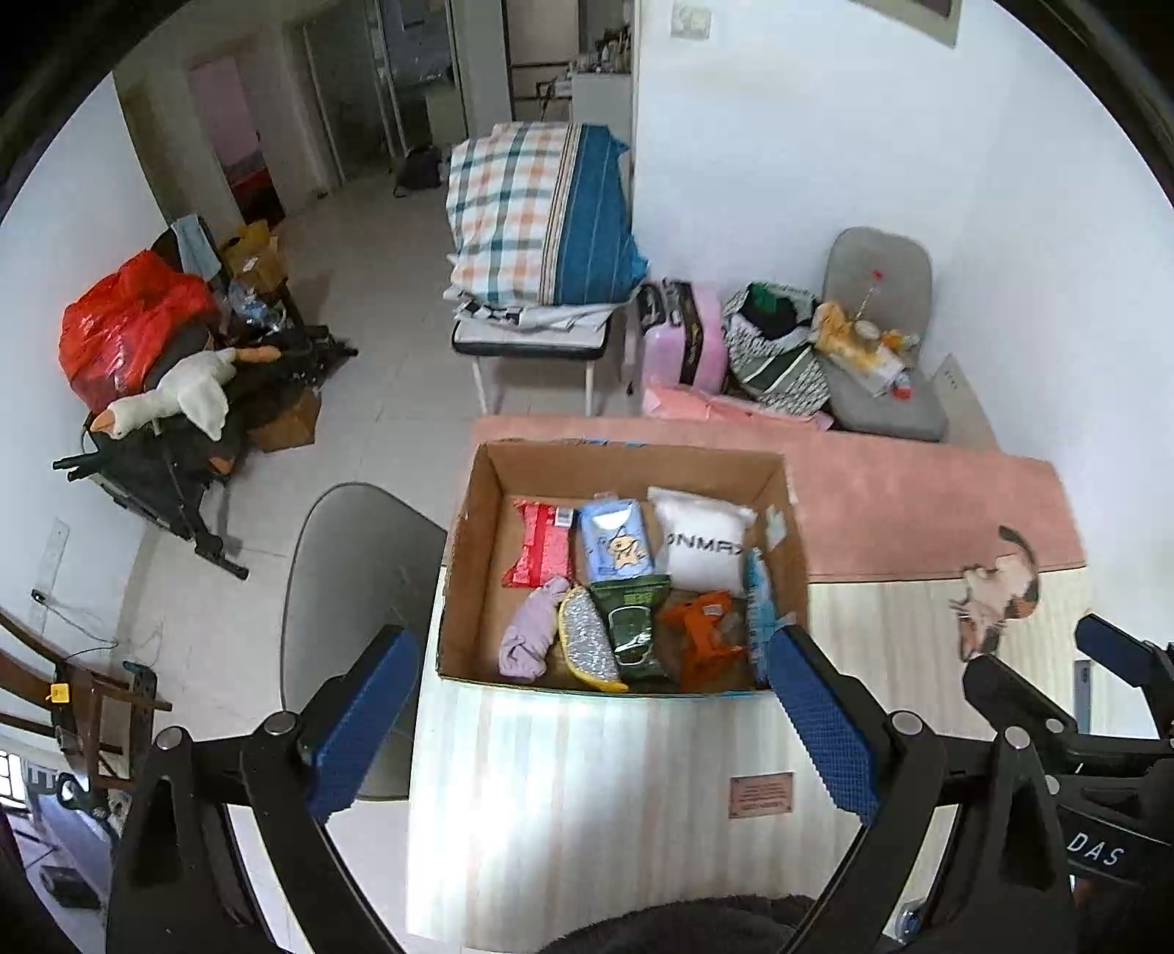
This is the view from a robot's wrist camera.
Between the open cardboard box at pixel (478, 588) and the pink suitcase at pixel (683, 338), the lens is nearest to the open cardboard box.
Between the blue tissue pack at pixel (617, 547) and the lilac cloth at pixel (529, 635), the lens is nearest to the lilac cloth.
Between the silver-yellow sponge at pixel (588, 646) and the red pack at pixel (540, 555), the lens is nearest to the silver-yellow sponge.
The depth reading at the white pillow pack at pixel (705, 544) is 17.2 in.
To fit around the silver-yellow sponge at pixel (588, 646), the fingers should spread 1.7 in.
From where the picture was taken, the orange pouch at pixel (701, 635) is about 15.7 in away.
